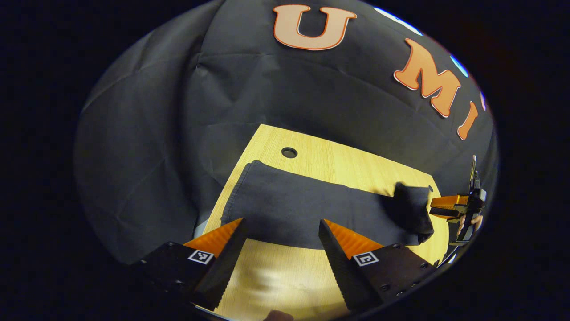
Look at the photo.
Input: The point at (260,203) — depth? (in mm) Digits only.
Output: 145
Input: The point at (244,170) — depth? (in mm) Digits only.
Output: 172
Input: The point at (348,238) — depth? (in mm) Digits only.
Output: 91
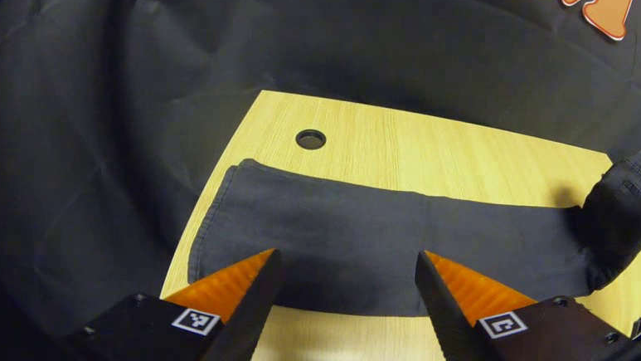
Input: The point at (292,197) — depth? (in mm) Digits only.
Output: 175
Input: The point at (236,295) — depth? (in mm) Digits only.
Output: 98
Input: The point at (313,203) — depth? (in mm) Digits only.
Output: 174
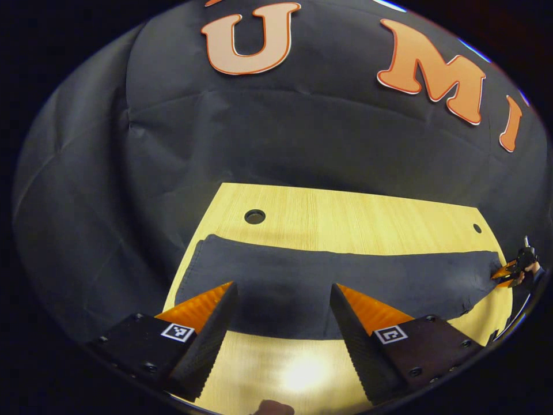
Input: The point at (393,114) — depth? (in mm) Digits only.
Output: 231
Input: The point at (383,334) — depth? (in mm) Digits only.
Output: 55
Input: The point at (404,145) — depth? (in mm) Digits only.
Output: 268
